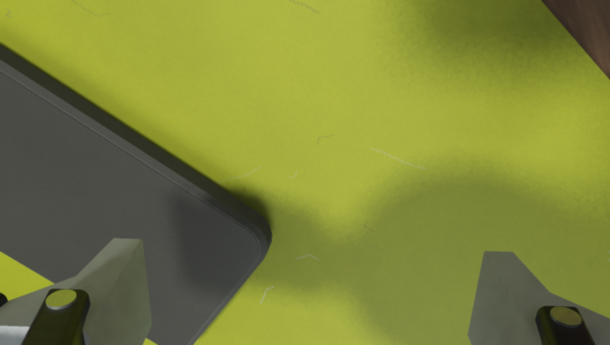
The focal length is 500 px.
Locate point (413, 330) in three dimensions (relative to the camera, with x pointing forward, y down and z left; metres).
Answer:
(0.156, 0.049, -0.034)

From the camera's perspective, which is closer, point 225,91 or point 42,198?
point 225,91

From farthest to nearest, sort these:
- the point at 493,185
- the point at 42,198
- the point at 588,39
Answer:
1. the point at 42,198
2. the point at 493,185
3. the point at 588,39

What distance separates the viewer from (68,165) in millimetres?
141

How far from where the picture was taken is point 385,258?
145mm

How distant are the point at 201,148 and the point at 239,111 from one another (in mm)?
17

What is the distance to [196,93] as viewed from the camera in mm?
131

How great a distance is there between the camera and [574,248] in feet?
0.43

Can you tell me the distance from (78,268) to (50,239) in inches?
0.50

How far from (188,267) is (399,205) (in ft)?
0.21

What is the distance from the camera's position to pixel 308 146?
0.13m

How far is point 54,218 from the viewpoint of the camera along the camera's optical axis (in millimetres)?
152

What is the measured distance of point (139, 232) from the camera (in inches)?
5.83

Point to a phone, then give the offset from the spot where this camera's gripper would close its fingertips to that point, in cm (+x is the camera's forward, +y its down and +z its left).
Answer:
[116,192], offset (3.3, -2.0, 5.4)

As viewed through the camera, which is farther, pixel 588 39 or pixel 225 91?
pixel 225 91

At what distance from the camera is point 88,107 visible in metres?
0.14

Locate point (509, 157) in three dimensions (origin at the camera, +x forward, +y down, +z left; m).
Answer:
(0.122, -0.004, -0.050)

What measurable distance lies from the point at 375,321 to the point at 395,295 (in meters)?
0.01
